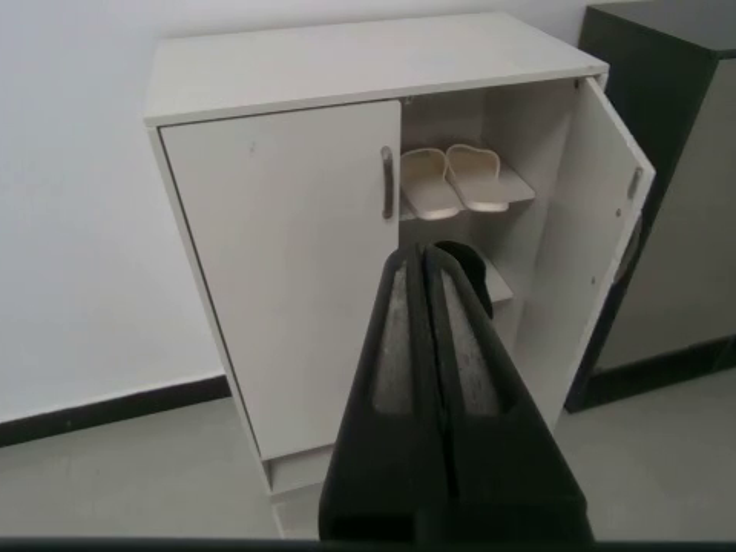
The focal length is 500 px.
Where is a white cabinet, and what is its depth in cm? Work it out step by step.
Pixel: (351, 69)
Edges: (194, 273), (645, 161)
Span in the image = √((645 - 194)² + (273 - 161)²) = 465 px
True span ≈ 60.5 cm
Depth = focal length · true span / span in the image = 500 · 60.5 / 465 = 65.1 cm
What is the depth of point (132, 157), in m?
0.870
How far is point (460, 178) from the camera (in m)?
0.867
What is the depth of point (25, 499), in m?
1.118
